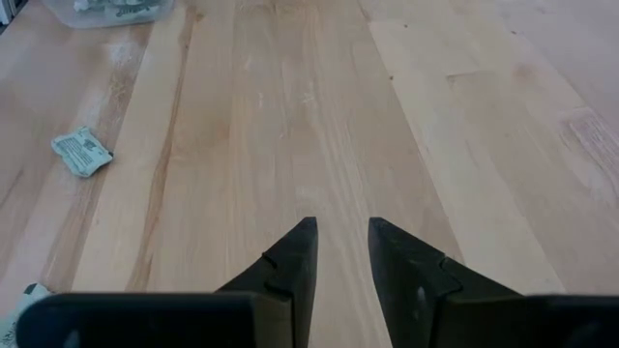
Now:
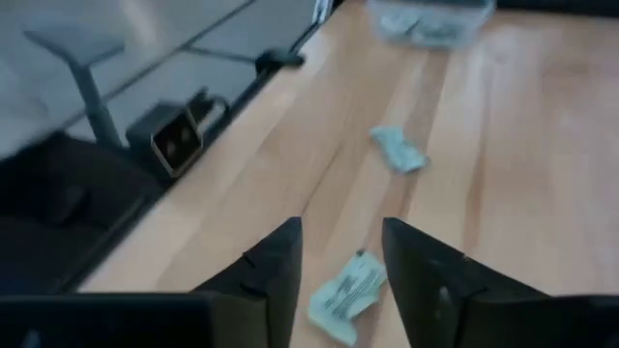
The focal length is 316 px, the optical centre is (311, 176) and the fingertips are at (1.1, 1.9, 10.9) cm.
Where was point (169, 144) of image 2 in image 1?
out of view
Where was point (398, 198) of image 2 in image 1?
[83, 210]
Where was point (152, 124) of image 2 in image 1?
out of view
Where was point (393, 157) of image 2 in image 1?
[75, 163]
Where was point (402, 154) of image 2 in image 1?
[86, 157]
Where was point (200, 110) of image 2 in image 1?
out of view
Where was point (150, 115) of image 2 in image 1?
out of view
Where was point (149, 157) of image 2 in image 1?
out of view
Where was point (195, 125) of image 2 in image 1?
out of view
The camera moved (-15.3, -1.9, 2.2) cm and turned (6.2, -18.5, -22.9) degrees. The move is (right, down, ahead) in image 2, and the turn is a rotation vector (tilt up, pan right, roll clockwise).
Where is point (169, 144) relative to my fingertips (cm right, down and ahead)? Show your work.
Same point in image 1: out of view, so can't triangulate
Estimated depth ≈ 24.6 cm
Right of the camera = (x - centre x) * depth / focal length = (169 - 311) * 24.6 / 316 = -11.1 cm
Down from the camera = (y - centre y) * depth / focal length = (144 - 176) * 24.6 / 316 = -2.5 cm
From the fingertips = (right, down, depth) - fingertips = (-11.1, -2.5, 24.6) - (1.1, 1.9, 10.9) = (-12.2, -4.4, 13.7) cm
Between the fingers? no
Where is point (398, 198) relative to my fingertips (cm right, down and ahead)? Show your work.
Same point in image 1: (83, 210)
Lens distortion: small
With the camera's turn undone = (83, 210) rotated by (-6.2, 18.5, 22.9) degrees = (208, 177)
Parallax in x = 208 - 398 = -190 px
Pixels from centre = 208 - 311 = -103 px
Depth = (focal length * move right - pixels from centre * move ahead) / parallax = (316 * (-15.3) - (-103) * 2.2) / (-190) = (-4834.8 - (-226.6)) / (-190) = -4608.2 / (-190) = 24.3 cm
Right of the camera = (x - centre x) * depth / focal length = (398 - 311) * 24.3 / 316 = 6.7 cm
Down from the camera = (y - centre y) * depth / focal length = (198 - 176) * 24.3 / 316 = 1.7 cm
From the fingertips = (right, down, depth) - fingertips = (6.7, 1.7, 24.3) - (1.1, 1.9, 10.9) = (5.6, -0.2, 13.4) cm
Between the fingers? no
